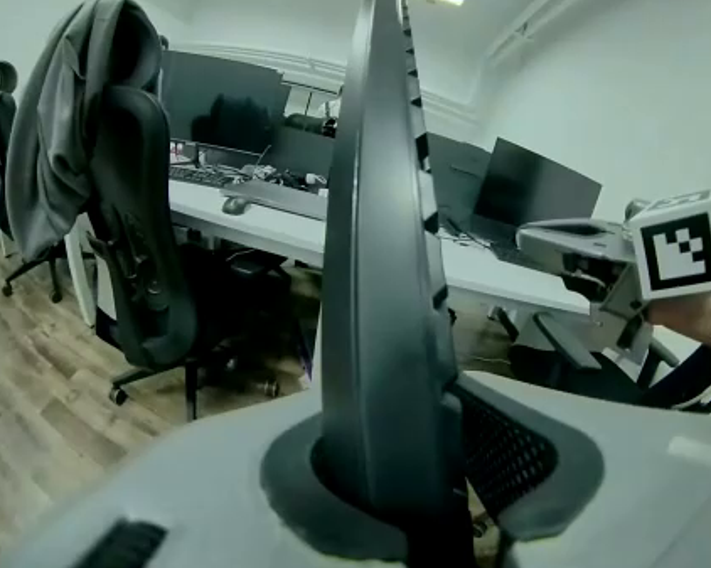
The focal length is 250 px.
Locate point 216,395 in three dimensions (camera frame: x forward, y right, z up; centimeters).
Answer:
(105.2, -60.1, -47.1)

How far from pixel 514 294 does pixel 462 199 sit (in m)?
0.602

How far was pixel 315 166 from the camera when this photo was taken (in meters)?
1.062

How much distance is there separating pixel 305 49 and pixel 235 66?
314.2 centimetres

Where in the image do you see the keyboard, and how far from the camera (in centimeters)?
[277, 196], 82.2 centimeters

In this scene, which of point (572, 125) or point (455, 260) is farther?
point (572, 125)

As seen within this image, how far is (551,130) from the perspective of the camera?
4.792 ft

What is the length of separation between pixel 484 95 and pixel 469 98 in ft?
0.770

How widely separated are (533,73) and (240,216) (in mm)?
3251

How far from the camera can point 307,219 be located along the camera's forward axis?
0.750 metres

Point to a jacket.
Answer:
(53, 144)

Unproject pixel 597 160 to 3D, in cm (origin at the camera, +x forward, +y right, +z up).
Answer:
(99.7, 146.8, 75.5)

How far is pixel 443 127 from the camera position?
10.311 feet

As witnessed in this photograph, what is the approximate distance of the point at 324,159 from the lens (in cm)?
104.6

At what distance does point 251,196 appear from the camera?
758 millimetres

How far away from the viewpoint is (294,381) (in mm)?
1204

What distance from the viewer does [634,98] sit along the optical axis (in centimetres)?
65.1

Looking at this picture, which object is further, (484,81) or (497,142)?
(484,81)

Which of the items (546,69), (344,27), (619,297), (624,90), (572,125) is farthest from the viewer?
(344,27)
